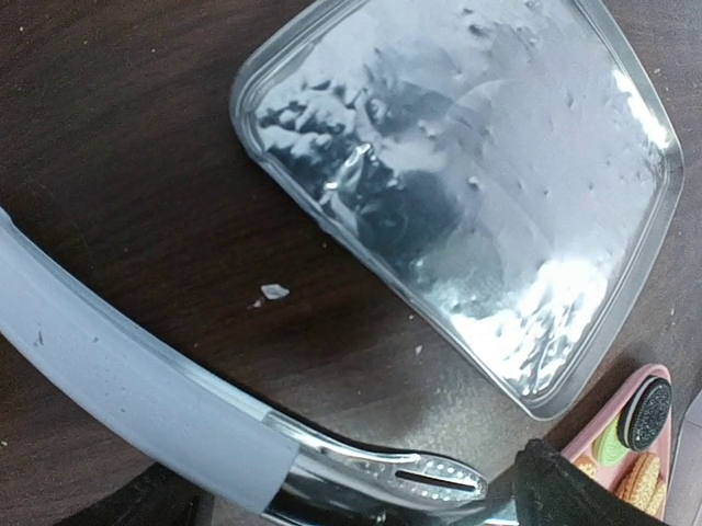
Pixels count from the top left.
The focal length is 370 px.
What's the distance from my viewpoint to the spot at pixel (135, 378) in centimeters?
About 6.6 cm.

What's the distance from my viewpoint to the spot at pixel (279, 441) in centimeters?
About 7.4 cm.

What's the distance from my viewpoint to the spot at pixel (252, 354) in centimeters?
About 11.2 cm.

